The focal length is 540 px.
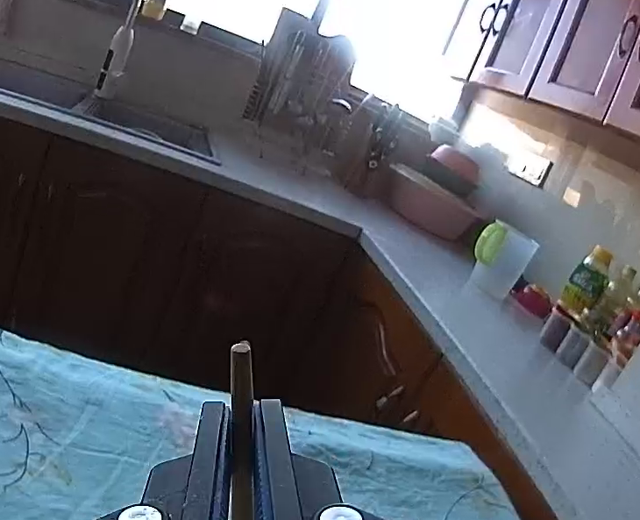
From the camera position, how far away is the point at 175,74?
1.466 metres

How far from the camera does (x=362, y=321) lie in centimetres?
110.7

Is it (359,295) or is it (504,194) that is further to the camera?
(504,194)

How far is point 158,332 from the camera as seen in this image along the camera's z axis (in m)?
1.222

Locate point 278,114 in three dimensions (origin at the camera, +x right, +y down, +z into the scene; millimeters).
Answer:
(-108, -401, 1454)

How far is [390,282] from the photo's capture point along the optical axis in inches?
41.55

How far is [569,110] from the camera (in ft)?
3.599

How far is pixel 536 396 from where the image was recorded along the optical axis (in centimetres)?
77.3

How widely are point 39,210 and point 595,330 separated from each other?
1.210m

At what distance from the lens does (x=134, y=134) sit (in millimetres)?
1099

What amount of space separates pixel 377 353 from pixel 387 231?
0.396m

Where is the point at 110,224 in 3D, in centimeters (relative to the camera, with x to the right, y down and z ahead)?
(-44.3, -7.9, 109.2)

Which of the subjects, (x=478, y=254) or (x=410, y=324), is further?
(x=478, y=254)

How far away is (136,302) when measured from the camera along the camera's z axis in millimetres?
1179

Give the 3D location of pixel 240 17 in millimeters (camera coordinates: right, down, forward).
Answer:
(-238, -796, 1640)

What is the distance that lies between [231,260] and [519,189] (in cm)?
94.6

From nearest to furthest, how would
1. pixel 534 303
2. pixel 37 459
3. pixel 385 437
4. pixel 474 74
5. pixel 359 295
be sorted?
1. pixel 37 459
2. pixel 385 437
3. pixel 359 295
4. pixel 534 303
5. pixel 474 74

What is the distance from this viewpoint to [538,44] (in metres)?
1.235

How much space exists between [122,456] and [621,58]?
1.142 metres

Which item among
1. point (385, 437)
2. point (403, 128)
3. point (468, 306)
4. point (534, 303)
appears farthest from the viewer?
point (403, 128)

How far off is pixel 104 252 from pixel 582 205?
3.988ft

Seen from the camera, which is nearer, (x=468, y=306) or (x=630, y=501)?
(x=630, y=501)

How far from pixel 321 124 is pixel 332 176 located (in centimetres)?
17.5
